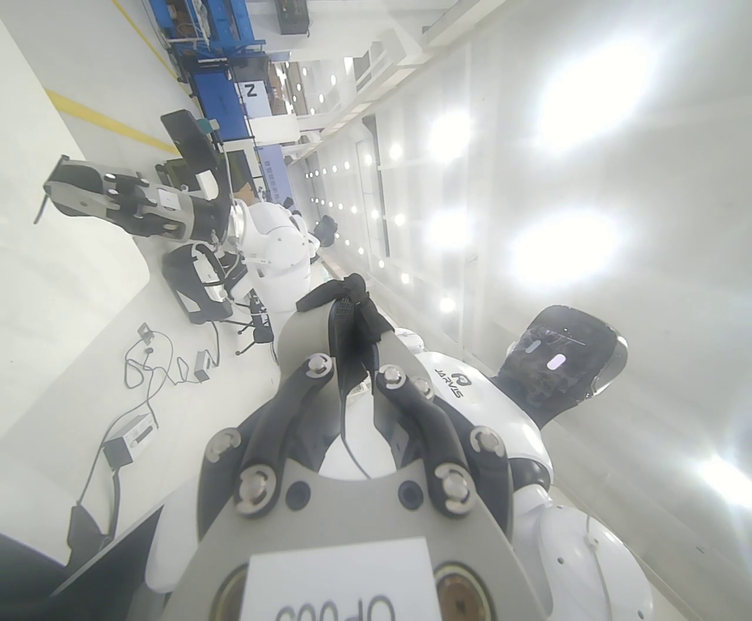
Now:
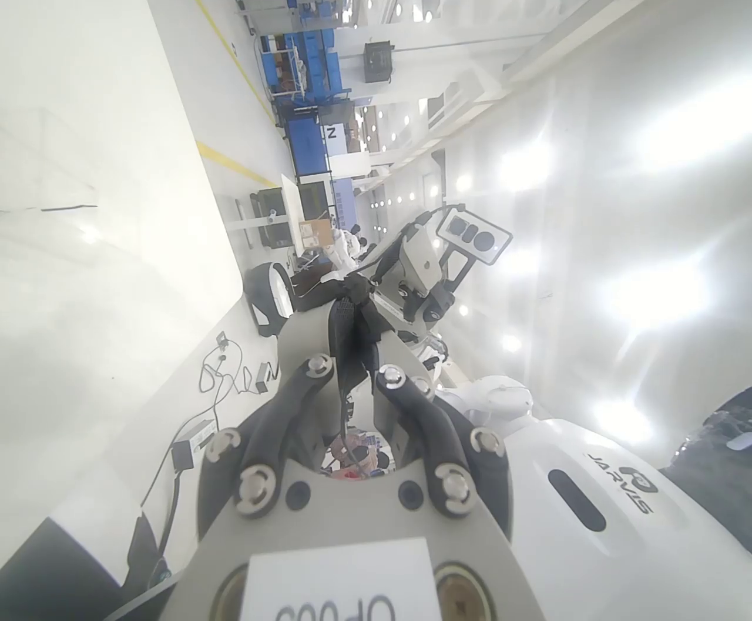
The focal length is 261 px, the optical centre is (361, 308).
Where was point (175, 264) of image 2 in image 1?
[57, 254]
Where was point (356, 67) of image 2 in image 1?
[268, 15]
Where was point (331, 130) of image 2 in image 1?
[250, 88]
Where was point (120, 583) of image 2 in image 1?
[63, 563]
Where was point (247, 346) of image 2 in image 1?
[178, 336]
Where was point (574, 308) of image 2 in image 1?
[492, 267]
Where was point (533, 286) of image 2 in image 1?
[460, 250]
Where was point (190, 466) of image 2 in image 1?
[128, 461]
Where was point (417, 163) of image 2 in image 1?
[349, 129]
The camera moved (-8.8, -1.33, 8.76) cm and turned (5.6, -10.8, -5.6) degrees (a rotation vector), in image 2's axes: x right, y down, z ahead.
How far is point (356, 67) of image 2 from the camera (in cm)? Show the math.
In image 1: (268, 15)
Lens distortion: small
With the camera's turn undone = (268, 15) rotated by (-5.6, 10.8, 5.6) degrees = (350, 71)
Parallax in x = 350 - 356 = -6 px, too small to triangulate
Estimated depth ≈ 520.8 cm
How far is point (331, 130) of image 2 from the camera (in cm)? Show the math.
In image 1: (250, 88)
Lens distortion: small
With the camera's turn undone = (250, 88) rotated by (-5.6, 10.8, 5.6) degrees = (328, 131)
Parallax in x = 328 - 331 = -3 px, too small to triangulate
Estimated depth ≈ 599.1 cm
